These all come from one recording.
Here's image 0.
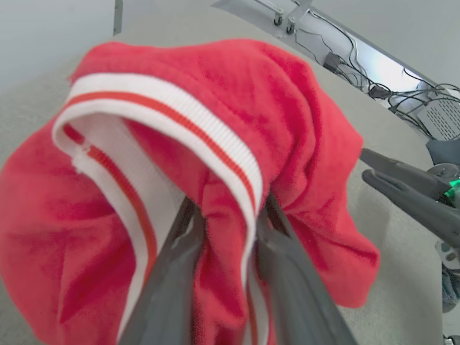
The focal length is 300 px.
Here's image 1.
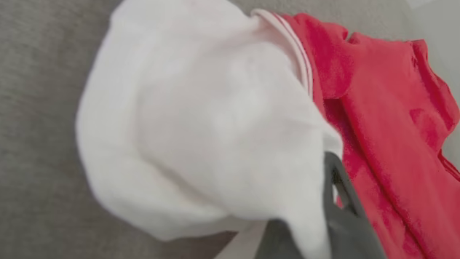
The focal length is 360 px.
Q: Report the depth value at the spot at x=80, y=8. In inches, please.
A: 5.0 in
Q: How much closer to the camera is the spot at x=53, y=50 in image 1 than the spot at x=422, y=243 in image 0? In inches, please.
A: 9.3 in
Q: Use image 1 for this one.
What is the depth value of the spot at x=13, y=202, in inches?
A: 4.4 in
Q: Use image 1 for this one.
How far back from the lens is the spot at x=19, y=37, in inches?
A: 4.6 in
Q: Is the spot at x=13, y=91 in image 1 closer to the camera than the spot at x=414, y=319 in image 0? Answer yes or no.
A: yes
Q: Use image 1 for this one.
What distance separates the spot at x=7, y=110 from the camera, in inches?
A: 4.4 in
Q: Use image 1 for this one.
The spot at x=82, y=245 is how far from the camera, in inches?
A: 4.8 in
